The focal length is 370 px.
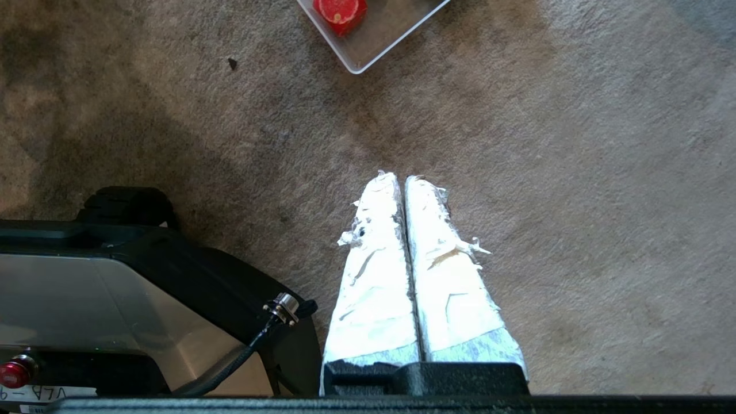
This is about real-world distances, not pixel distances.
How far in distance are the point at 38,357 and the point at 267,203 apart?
0.30 metres

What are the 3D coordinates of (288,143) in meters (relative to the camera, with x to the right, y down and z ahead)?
(-0.114, -0.095, 0.527)

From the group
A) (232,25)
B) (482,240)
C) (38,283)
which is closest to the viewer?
(38,283)

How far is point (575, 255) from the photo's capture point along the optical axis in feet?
1.89

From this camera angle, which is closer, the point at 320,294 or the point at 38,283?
the point at 38,283

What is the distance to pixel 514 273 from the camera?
23.04 inches

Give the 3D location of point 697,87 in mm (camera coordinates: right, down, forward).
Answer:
(447, -168, 496)

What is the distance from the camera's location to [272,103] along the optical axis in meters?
0.51

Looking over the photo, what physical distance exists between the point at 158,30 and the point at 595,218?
67.4cm

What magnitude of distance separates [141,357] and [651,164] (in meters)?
0.68

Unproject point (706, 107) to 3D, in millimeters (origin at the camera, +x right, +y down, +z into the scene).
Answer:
(468, -142, 504)

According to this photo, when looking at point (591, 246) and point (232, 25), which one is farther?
point (591, 246)

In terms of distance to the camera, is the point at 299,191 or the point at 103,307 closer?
the point at 103,307

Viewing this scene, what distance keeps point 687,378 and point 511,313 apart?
35.7 centimetres

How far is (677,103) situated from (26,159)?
93.7cm

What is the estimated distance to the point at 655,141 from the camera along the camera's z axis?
0.52 meters

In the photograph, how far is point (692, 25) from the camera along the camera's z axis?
471mm

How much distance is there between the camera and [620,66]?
48.6cm

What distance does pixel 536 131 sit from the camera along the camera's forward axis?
1.685ft

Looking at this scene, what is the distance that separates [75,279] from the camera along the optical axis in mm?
317

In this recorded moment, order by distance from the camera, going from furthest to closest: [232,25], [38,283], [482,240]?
1. [482,240]
2. [232,25]
3. [38,283]

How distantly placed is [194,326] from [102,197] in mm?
250

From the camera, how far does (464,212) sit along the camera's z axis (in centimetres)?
55.2
